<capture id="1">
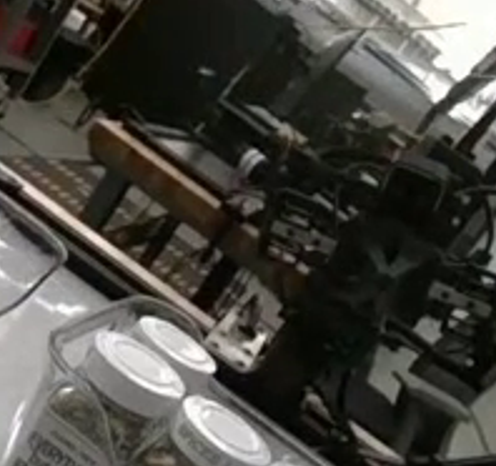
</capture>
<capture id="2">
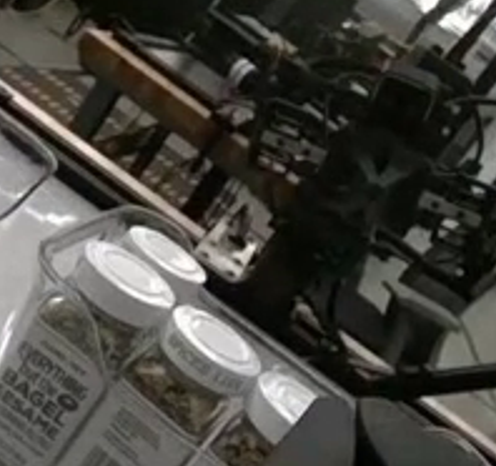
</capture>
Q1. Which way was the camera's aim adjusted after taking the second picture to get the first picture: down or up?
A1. up

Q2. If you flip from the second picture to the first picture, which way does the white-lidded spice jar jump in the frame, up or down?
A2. down

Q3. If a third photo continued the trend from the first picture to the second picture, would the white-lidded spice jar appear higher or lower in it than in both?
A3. higher

